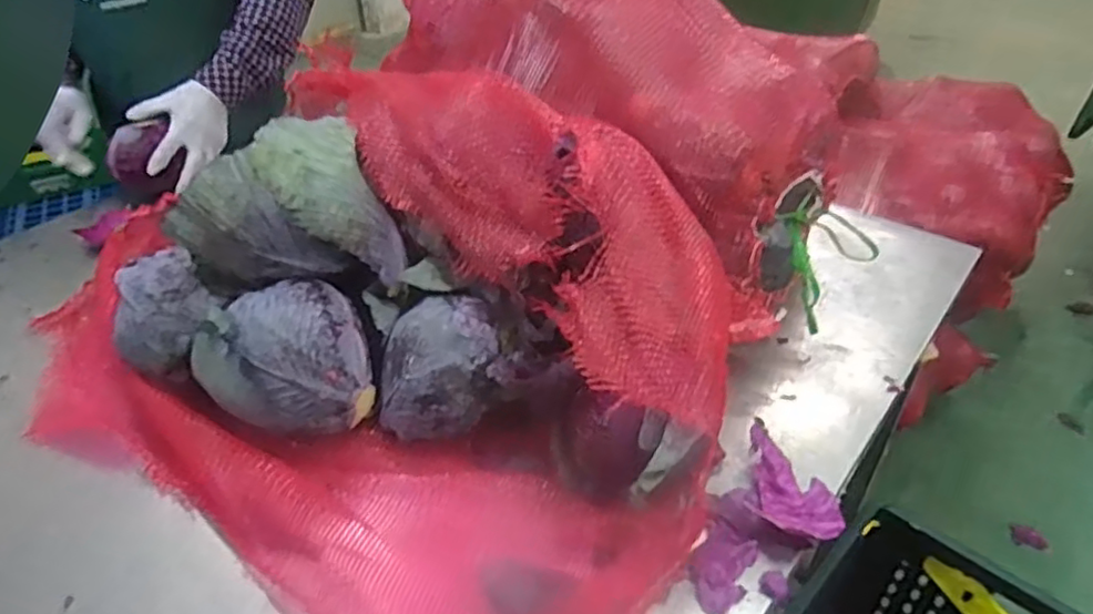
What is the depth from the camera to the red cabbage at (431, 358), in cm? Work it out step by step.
Edge pixels: (438, 295), (438, 438)
Real size parallel to the image plane ≈ 14.1 cm
Size in the image = 438 − 295 = 143 px
Focal length ≈ 700 px
Depth = focal length × real size / size in the image = 700 × 14.1 / 143 = 69.0 cm
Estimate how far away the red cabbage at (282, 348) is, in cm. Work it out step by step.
Edge pixels: (189, 356), (370, 356)
Real size parallel to the image plane ≈ 17.6 cm
Size in the image = 370 − 189 = 181 px
Depth = focal length × real size / size in the image = 700 × 17.6 / 181 = 68.1 cm
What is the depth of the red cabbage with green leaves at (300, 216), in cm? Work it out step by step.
Edge pixels: (163, 226), (397, 226)
Real size parallel to the image plane ≈ 23.2 cm
Size in the image = 397 − 163 = 234 px
Depth = focal length × real size / size in the image = 700 × 23.2 / 234 = 69.4 cm
